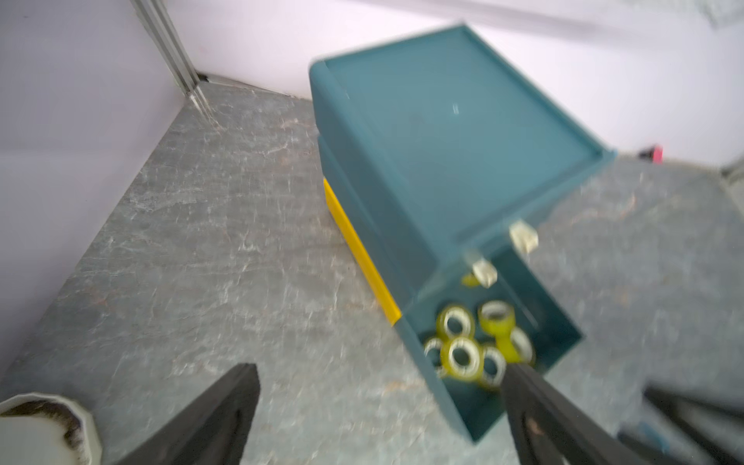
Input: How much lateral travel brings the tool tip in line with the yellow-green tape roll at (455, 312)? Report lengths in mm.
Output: 109mm to the right, more or less.
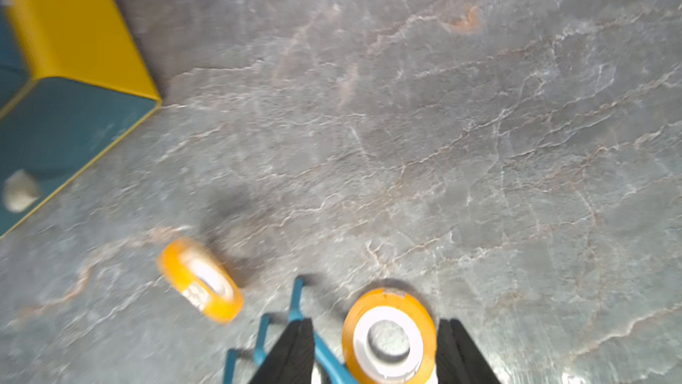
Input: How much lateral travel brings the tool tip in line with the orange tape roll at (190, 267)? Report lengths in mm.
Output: 102mm to the left, more or less.
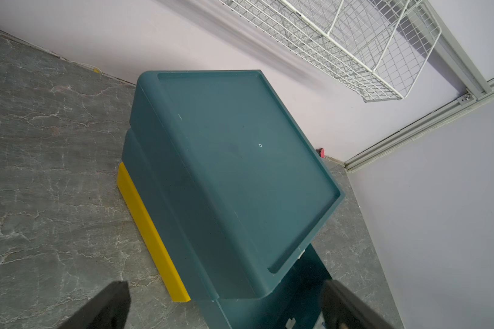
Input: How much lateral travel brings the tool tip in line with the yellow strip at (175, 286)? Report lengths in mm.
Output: 62mm to the left, more or less.
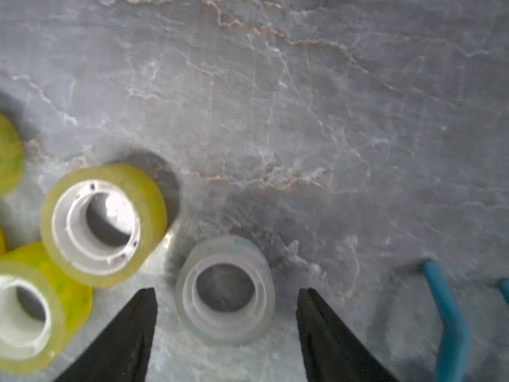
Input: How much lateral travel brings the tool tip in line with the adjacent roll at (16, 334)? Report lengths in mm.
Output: 93mm to the left, more or less.
